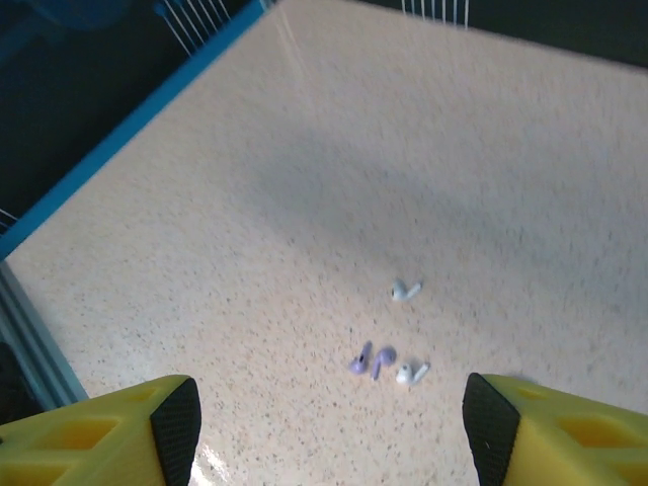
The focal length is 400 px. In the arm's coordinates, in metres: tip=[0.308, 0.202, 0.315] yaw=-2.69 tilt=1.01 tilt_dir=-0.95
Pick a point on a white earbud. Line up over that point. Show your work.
White earbud: at (406, 377)
Where the gripper would land: (418, 455)
Gap right in the image ≈ -0.003 m
Gap up in the image ≈ 0.065 m
Image right, in the arm's axes = (cos(yaw), sin(yaw)) = (cos(-2.69), sin(-2.69)) = (-0.900, -0.436)
Image up, in the arm's axes = (-sin(yaw), cos(yaw)) = (0.436, -0.900)
Move = gap right · image right + gap up · image up = -0.003 · (-0.900, -0.436) + 0.065 · (0.436, -0.900) = (0.031, -0.057) m
Target = tip + move = (0.308, 0.202) + (0.031, -0.057) = (0.339, 0.145) m
Distance to move = √(0.031² + (-0.057)²) = 0.065 m
Lined up to begin with (within 0.02 m)? 0.065 ≥ 0.02, so no
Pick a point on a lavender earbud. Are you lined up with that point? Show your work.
Lavender earbud: at (358, 365)
Where the gripper would land: (418, 455)
Gap right in the image ≈ -0.047 m
Gap up in the image ≈ 0.079 m
Image right, in the arm's axes = (cos(yaw), sin(yaw)) = (cos(-2.69), sin(-2.69)) = (-0.900, -0.436)
Image up, in the arm's axes = (-sin(yaw), cos(yaw)) = (0.436, -0.900)
Move = gap right · image right + gap up · image up = -0.047 · (-0.900, -0.436) + 0.079 · (0.436, -0.900) = (0.077, -0.051) m
Target = tip + move = (0.308, 0.202) + (0.077, -0.051) = (0.385, 0.151) m
Distance to move = √(0.077² + (-0.051)²) = 0.092 m
Lined up (within 0.02 m)? 0.092 ≥ 0.02, so no
